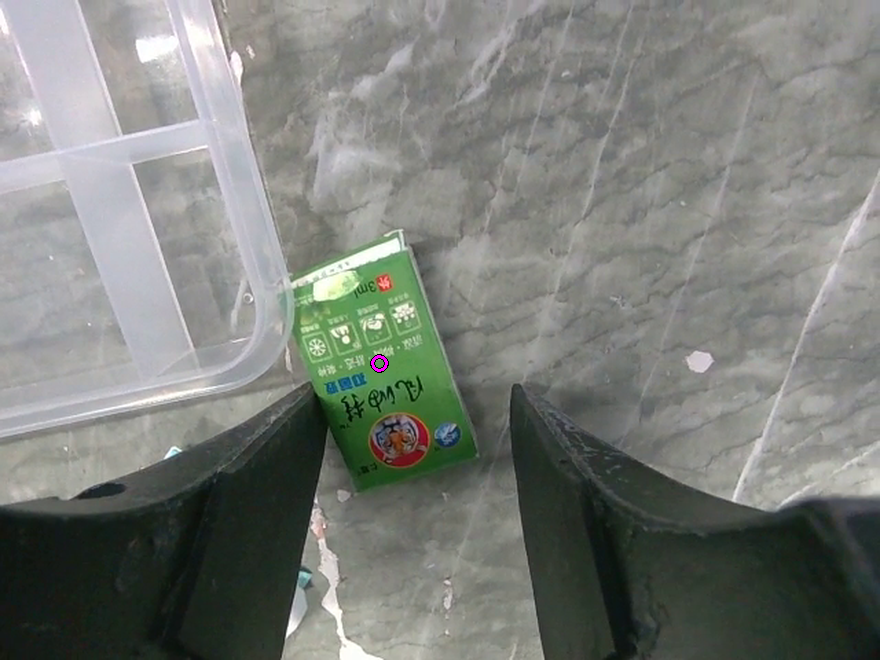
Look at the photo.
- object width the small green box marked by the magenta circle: 3.3cm
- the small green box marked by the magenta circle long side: 5.9cm
